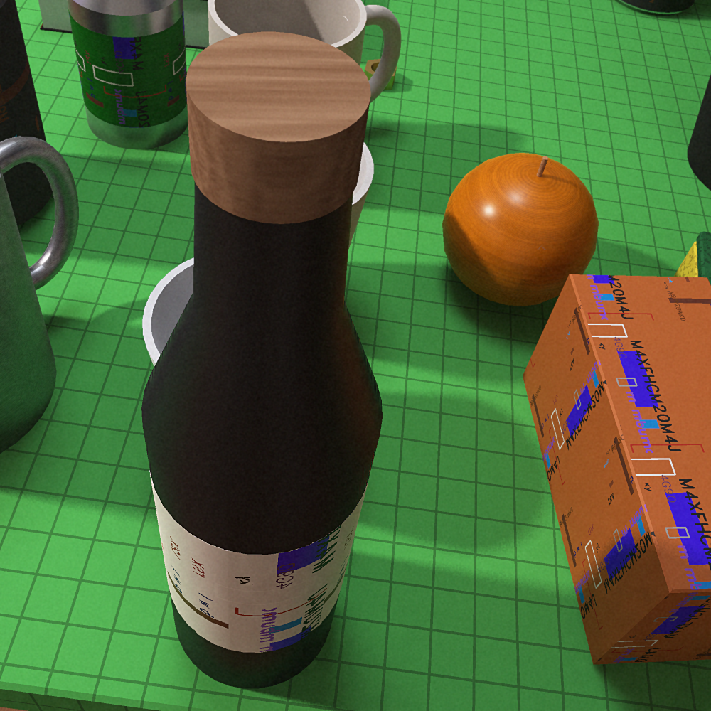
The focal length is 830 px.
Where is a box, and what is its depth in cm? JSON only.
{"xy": [631, 458], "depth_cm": 29.0}
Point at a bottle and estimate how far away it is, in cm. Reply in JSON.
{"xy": [264, 362], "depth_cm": 16.8}
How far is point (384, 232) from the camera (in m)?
0.451
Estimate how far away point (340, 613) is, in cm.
31.9
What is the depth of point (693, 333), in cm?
33.0
